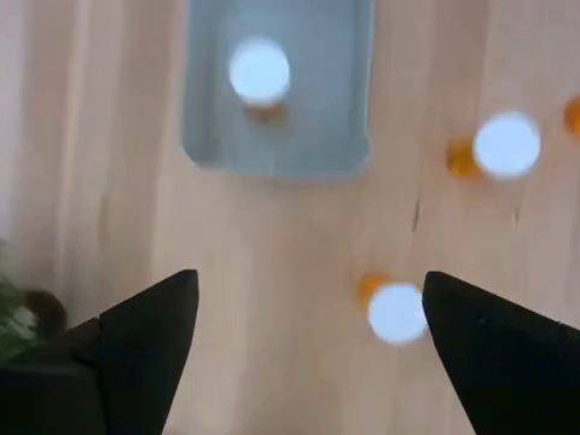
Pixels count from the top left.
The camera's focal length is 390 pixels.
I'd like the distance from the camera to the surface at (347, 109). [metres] 0.363 metres
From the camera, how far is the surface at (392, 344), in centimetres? 37.2 centimetres
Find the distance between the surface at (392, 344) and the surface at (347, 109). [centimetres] 22.3 centimetres
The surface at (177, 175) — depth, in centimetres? 36.0 centimetres
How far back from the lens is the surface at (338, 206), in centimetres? 36.7 centimetres
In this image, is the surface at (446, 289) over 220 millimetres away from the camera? no
